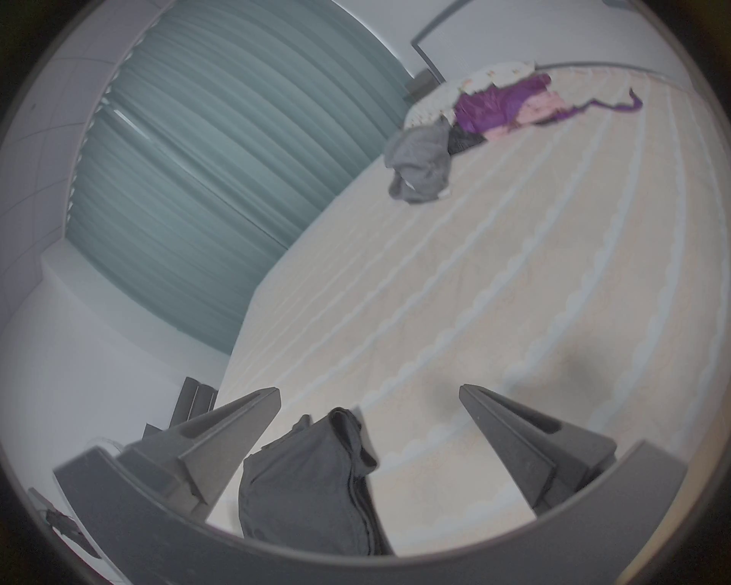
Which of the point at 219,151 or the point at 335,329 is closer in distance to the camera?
the point at 335,329

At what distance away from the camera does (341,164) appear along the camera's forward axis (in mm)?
1332

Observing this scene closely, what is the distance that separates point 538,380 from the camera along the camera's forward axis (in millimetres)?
119

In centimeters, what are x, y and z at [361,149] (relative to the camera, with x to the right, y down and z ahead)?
(-3.0, -108.4, 129.7)

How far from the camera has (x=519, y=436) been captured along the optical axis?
1.82 inches

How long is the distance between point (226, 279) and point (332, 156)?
55.23 inches

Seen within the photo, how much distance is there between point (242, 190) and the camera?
1244mm

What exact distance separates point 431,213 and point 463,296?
0.657 feet

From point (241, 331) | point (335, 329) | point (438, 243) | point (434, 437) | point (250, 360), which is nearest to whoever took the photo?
point (434, 437)

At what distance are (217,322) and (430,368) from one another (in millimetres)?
2329

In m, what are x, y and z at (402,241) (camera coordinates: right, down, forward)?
(0.070, -0.095, 0.359)

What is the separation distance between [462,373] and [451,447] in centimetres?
6.8

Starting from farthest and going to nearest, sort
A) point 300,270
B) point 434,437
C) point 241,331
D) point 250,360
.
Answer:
point 241,331
point 300,270
point 250,360
point 434,437

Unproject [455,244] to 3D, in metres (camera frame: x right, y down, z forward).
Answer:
(0.129, -0.068, 0.262)

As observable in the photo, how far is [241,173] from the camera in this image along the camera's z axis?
117.2 cm

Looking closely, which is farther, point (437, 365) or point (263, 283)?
point (263, 283)

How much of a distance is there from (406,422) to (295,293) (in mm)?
539

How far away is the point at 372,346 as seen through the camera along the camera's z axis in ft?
0.878

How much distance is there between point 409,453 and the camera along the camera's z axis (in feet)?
0.510

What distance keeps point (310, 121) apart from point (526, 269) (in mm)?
1605

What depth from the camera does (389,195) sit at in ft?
1.778

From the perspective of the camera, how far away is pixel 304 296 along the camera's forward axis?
1.799 feet

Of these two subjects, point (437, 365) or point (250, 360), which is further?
point (250, 360)
